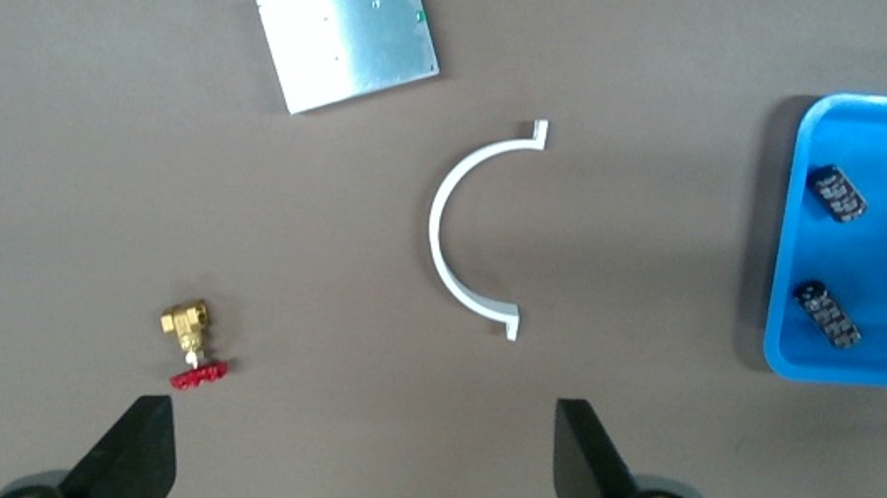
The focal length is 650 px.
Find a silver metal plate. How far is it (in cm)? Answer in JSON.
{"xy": [344, 32], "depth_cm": 53.4}
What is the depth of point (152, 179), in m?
0.586
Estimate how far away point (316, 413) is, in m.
0.623
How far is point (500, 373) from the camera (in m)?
0.619
